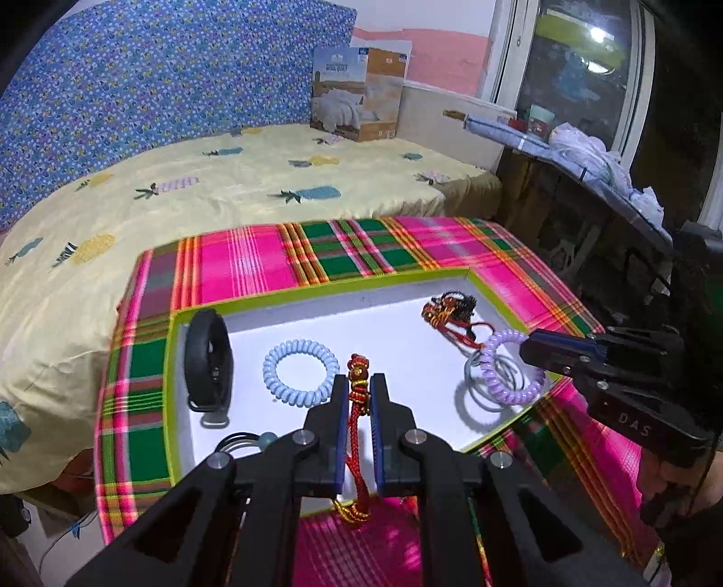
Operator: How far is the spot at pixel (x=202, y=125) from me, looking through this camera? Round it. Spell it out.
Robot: Ninety centimetres
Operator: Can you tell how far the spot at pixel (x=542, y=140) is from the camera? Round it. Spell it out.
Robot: Fifty-six centimetres
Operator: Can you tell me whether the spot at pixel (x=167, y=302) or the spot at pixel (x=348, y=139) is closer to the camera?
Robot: The spot at pixel (x=167, y=302)
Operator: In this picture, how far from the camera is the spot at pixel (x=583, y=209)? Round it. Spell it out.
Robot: Eighty-seven centimetres
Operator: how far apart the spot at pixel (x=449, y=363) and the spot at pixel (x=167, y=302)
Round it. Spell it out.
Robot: Twenty-six centimetres
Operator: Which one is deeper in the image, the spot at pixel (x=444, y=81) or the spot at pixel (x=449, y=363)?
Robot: The spot at pixel (x=444, y=81)
